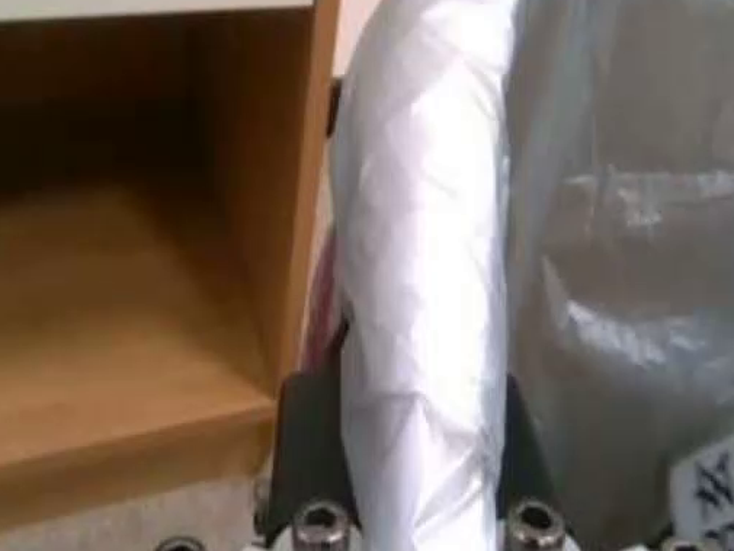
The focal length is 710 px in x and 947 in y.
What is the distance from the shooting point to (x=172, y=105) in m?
0.643

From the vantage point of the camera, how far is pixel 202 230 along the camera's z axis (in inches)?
21.59

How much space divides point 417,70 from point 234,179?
15.75 inches

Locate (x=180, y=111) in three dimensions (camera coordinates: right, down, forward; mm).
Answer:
(-169, -110, 638)

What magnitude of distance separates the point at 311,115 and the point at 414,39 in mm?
236

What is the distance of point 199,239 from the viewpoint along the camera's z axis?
1.776 feet

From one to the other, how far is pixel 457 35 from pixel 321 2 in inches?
8.35

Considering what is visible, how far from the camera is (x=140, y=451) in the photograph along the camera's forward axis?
0.459 m

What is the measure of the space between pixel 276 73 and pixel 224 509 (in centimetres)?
23.6

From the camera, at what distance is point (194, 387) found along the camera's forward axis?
18.01 inches

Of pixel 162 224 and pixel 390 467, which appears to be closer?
pixel 390 467

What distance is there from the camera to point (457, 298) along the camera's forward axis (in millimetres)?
109

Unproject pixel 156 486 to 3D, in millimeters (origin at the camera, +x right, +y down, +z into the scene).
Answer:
(-148, 111, 482)

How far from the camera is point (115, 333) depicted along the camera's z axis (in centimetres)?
47.3

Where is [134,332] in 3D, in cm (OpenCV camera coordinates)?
(-16.0, 2.9, 47.6)

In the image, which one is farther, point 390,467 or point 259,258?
point 259,258

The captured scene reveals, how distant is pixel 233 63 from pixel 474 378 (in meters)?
0.407

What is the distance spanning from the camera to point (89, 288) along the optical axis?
1.615 ft

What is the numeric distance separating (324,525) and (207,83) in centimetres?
49.6

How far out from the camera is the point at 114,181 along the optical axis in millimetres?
568
